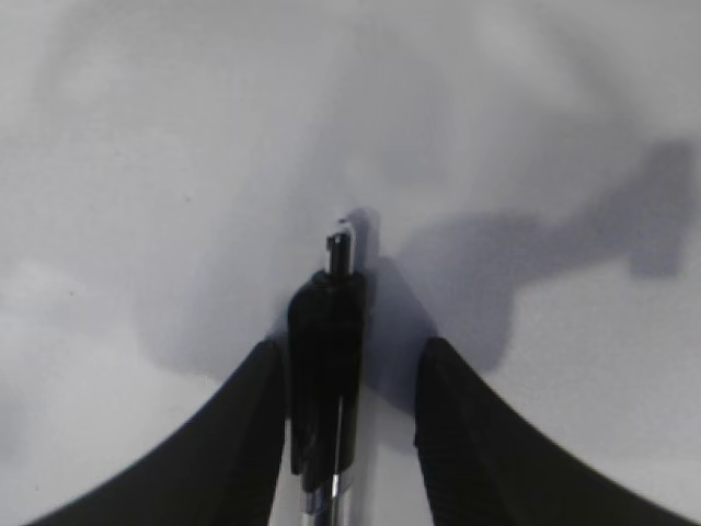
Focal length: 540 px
[INFO] the white desk seen at (142,166) to the black pen seen at (326,385) dist: 0.059 metres
[INFO] range to the black pen seen at (326,385): 0.111 metres
[INFO] excess range of the surface at (93,300) relative to the surface at (199,422): 0.035 metres
[INFO] closer: the surface at (500,434) or the white desk seen at (142,166): the surface at (500,434)
